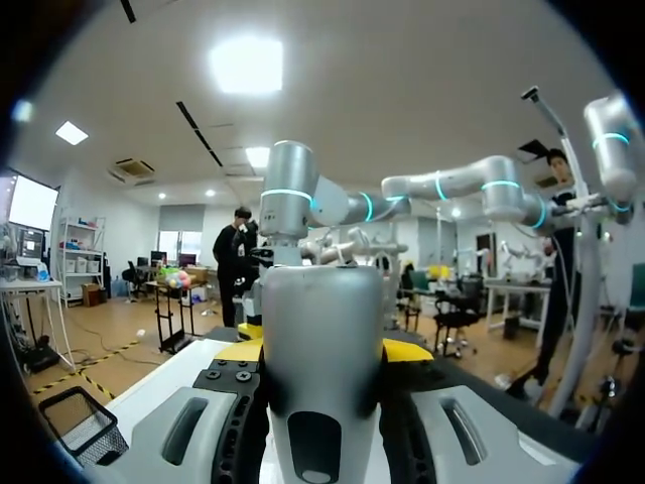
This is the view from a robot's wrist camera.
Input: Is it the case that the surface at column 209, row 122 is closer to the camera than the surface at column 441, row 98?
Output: No.
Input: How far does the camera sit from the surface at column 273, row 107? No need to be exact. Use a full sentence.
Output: The camera sees the surface at column 273, row 107 at a depth of 190 centimeters.
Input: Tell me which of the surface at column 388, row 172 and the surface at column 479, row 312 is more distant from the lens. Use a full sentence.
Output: Ranking the surface at column 388, row 172 and the surface at column 479, row 312 by depth, the farther comes out as the surface at column 388, row 172.
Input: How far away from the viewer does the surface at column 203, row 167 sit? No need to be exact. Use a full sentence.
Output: From the lens, the surface at column 203, row 167 is about 311 centimeters away.
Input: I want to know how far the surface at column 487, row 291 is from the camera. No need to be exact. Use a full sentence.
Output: The depth of the surface at column 487, row 291 is 335 centimeters.
